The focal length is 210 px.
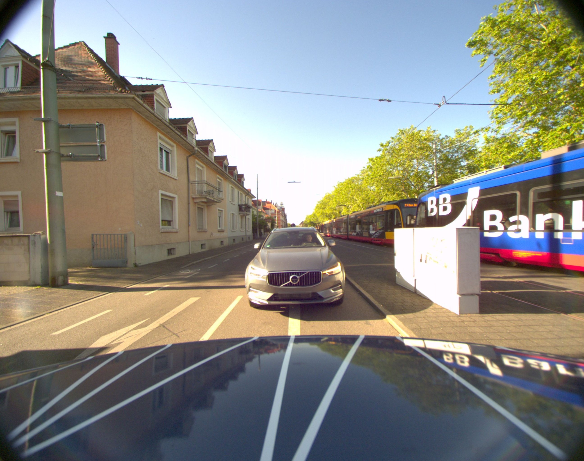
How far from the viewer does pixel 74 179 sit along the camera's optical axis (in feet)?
30.1

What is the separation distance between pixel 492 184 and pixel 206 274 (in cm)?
1099

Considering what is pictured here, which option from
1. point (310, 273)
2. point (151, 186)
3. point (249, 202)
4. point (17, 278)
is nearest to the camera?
point (310, 273)

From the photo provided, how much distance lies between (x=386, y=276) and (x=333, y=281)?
3.70m

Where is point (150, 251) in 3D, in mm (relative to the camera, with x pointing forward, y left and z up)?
(10242, 7106, -940)

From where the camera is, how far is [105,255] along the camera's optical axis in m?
9.19

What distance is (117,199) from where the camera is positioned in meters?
9.21

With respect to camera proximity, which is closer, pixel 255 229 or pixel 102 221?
pixel 102 221

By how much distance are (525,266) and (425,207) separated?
488 centimetres

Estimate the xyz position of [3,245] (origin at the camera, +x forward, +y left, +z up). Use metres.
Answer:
(5.79, 8.19, -0.36)

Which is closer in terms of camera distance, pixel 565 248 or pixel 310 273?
pixel 310 273

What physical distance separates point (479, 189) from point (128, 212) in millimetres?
14305

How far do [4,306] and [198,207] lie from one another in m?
11.7

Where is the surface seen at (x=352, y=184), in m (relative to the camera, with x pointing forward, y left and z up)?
(41.88, -12.20, 9.76)

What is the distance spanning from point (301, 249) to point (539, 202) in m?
6.73

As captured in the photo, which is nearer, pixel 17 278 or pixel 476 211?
pixel 17 278

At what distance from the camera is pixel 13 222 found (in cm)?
973

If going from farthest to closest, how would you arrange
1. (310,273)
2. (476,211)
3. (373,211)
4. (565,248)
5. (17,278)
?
(373,211), (476,211), (17,278), (565,248), (310,273)

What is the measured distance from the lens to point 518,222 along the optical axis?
6.93 meters

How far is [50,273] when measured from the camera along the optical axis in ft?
18.9

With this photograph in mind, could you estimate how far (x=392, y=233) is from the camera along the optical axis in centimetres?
1399

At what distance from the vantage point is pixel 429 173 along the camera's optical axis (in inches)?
1241

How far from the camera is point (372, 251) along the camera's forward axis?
14.1m
